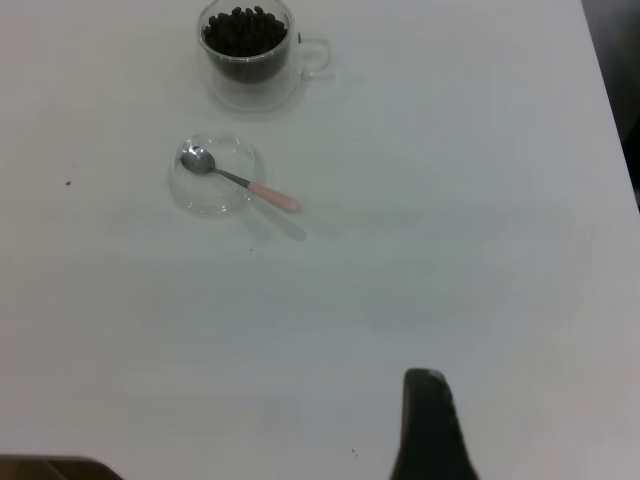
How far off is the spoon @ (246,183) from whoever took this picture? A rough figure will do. 22 inches
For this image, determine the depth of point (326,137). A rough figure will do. 23 inches
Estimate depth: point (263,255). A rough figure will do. 20 inches
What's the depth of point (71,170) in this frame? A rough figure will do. 22 inches
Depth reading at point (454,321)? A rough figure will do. 19 inches
